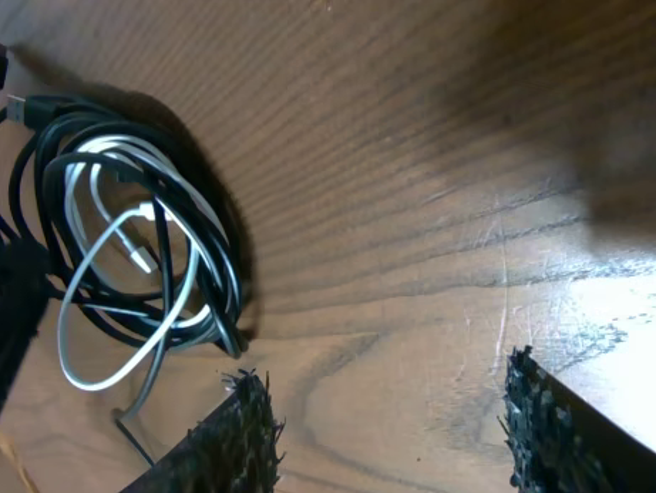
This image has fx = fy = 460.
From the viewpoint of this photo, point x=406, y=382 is 17 centimetres away.
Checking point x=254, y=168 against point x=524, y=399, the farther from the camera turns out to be point x=254, y=168.
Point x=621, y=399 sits 12 centimetres from the camera.
